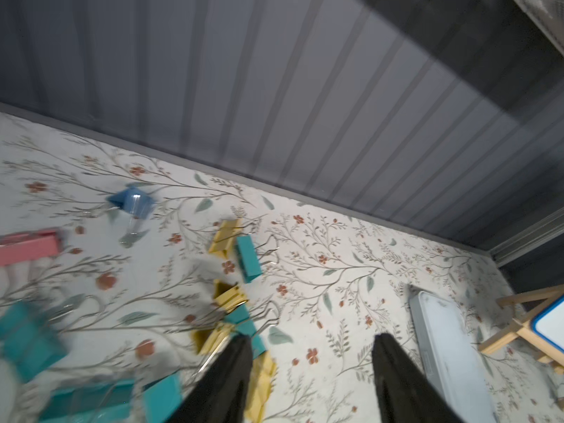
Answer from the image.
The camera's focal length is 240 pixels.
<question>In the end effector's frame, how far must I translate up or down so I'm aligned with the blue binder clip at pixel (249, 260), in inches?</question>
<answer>For the arm to point straight at the blue binder clip at pixel (249, 260), its up/down shift in the end effector's frame is 3.6 in down.</answer>
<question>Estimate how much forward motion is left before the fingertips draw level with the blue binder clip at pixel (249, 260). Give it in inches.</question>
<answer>The blue binder clip at pixel (249, 260) is 6.6 in ahead.</answer>
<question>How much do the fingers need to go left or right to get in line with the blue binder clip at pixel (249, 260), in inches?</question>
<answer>Should be 2.8 in to the left.</answer>
